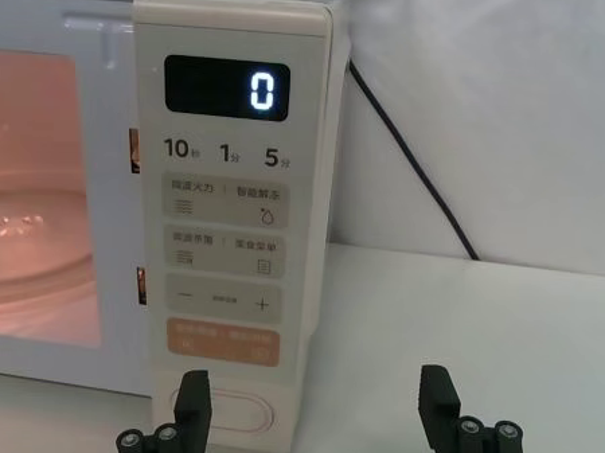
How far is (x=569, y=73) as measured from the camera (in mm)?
475

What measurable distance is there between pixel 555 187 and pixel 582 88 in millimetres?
100

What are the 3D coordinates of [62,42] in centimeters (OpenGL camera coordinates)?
(-10.3, 7.9, -22.1)

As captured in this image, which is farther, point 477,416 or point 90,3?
point 477,416

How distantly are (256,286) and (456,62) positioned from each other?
33.3 cm

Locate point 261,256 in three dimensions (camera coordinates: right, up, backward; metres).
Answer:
(-0.020, -0.014, -0.254)

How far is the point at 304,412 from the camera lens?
0.36 meters

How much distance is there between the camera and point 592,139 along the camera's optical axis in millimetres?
499

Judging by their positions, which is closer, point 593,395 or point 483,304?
point 593,395

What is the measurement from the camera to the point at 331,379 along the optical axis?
0.39 meters

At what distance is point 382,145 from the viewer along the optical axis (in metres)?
0.54

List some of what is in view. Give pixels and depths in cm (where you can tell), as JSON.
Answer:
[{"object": "dark display", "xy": [227, 89], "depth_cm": 22.1}, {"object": "control panel", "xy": [230, 219], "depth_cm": 24.8}, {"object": "button", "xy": [219, 406]}]

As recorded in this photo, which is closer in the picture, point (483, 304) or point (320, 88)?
point (320, 88)

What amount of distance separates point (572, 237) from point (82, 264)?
0.47m

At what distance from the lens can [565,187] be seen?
1.729ft

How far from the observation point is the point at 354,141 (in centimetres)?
54.1

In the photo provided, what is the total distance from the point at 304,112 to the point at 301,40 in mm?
29

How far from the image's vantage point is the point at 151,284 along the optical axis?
0.880ft
